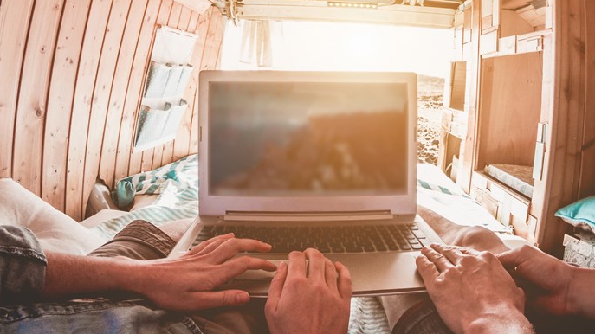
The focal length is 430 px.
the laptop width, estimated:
0.38 metres.
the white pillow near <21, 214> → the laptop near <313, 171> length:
0.56 metres.
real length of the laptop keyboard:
0.33 metres.
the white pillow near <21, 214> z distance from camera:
0.80 metres.
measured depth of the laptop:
0.67 metres.
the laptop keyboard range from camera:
0.62 metres.
